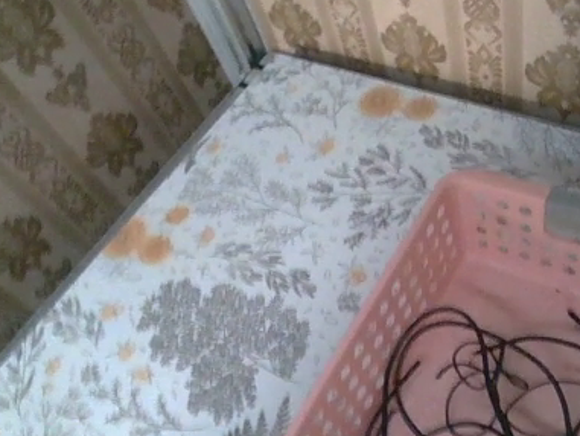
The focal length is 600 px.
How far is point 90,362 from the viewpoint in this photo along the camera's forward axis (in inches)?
19.02

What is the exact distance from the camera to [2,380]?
50.3 centimetres

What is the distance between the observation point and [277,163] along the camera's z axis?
54.5cm

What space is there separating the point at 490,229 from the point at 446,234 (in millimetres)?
29

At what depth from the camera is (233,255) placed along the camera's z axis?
49.9 cm

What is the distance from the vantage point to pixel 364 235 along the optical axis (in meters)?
0.47

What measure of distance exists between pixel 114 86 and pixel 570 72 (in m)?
0.41

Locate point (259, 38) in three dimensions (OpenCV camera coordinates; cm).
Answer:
(-3.3, -19.7, 67.7)

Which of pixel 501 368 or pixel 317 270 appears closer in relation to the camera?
pixel 501 368

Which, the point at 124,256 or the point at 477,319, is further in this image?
the point at 124,256

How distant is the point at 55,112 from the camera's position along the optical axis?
56.3cm

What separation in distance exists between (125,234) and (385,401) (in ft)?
0.99

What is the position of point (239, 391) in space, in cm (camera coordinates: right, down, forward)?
(-3.6, 12.5, 42.3)

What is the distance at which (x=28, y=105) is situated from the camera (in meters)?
0.54

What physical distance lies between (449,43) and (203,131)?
0.873 ft

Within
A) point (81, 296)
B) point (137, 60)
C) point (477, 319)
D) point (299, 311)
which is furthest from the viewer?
point (137, 60)

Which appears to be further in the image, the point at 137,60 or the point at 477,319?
the point at 137,60

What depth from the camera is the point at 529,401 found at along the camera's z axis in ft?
1.14

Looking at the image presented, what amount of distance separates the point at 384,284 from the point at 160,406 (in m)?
0.21

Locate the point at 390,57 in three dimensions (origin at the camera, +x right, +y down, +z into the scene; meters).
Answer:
(0.096, -0.152, 0.573)

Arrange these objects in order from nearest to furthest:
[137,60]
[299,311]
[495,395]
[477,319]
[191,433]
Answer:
[495,395] → [477,319] → [191,433] → [299,311] → [137,60]

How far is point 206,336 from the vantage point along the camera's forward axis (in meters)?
0.46

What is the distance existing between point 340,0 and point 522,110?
0.19m
